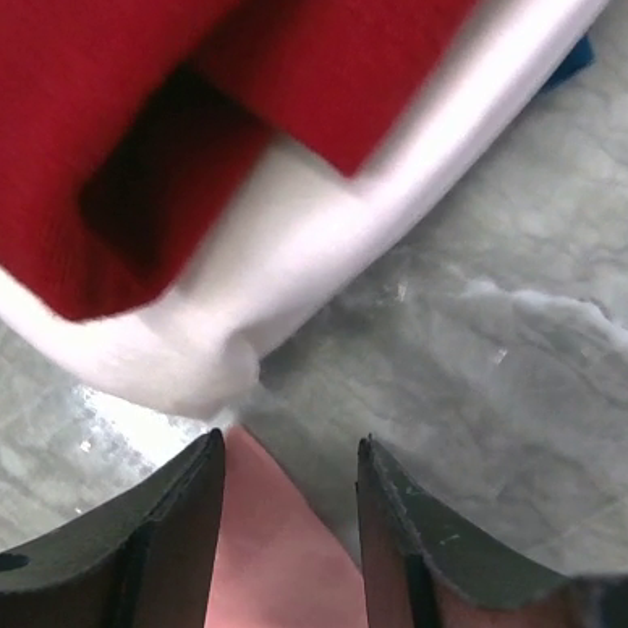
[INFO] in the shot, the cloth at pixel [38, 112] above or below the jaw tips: above
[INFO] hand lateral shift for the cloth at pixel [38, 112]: 22 millimeters left
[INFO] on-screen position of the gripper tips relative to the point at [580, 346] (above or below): below
